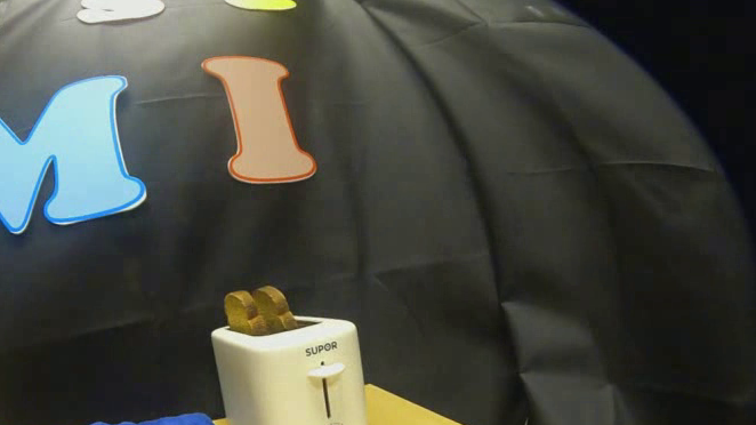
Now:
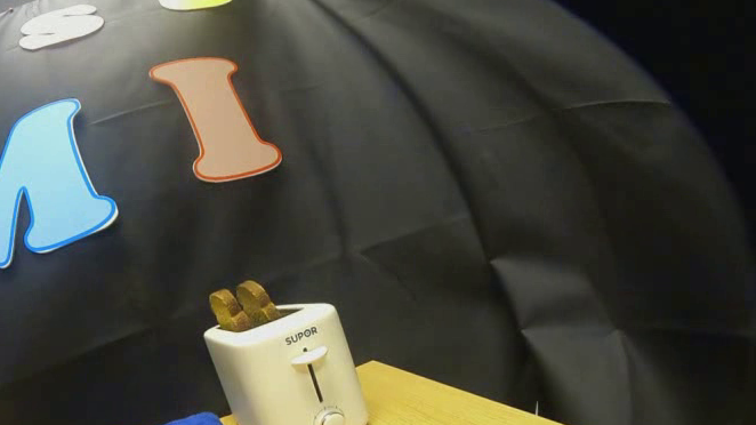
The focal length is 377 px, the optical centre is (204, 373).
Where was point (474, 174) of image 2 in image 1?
[501, 215]
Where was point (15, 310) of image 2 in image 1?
[19, 279]
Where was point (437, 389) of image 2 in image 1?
[435, 418]
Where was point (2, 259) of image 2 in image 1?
[17, 225]
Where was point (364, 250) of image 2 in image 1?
[380, 274]
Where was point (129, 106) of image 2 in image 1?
[175, 93]
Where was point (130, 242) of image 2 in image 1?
[151, 229]
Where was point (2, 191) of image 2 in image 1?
[31, 156]
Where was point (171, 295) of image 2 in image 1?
[184, 288]
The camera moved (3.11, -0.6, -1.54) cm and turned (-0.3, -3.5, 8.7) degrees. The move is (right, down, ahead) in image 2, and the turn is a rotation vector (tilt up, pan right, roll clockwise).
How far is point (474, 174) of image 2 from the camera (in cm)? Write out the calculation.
Match in image 1: (501, 215)
Lens distortion: too large to triangulate
Estimated depth ≈ 43.5 cm
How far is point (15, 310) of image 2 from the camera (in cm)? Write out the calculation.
Match in image 1: (19, 279)
Lens distortion: too large to triangulate
Estimated depth ≈ 53.1 cm
